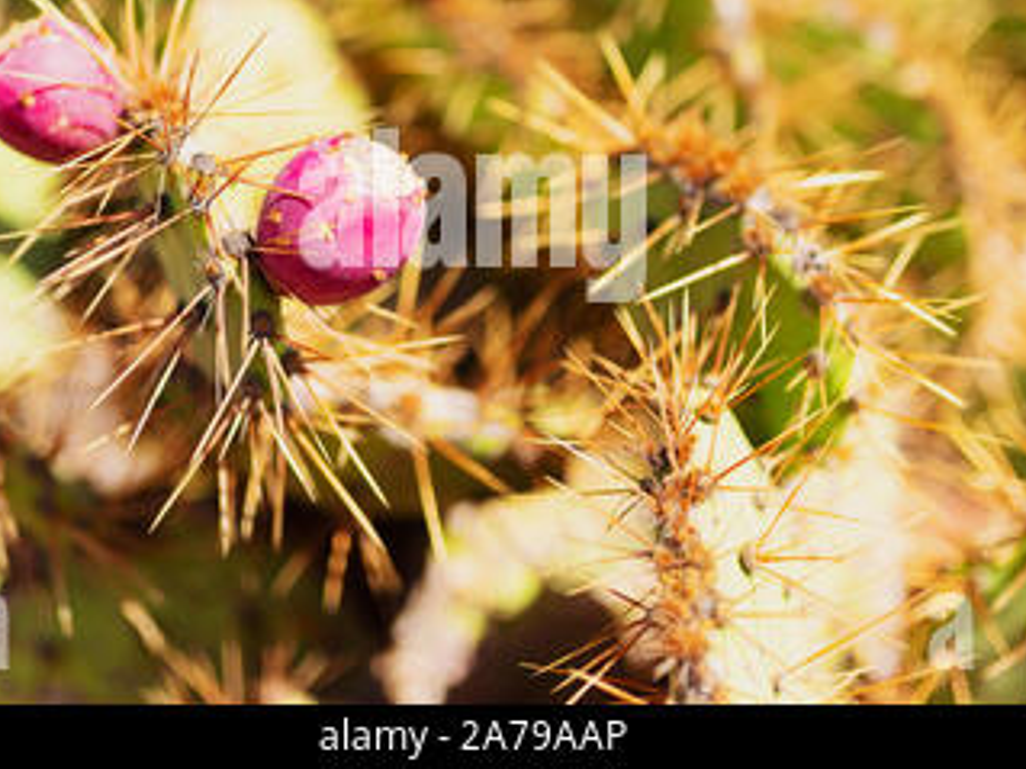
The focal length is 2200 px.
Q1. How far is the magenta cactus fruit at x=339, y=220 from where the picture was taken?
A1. 0.522 meters.

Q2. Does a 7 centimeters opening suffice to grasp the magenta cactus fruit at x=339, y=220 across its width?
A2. Yes.

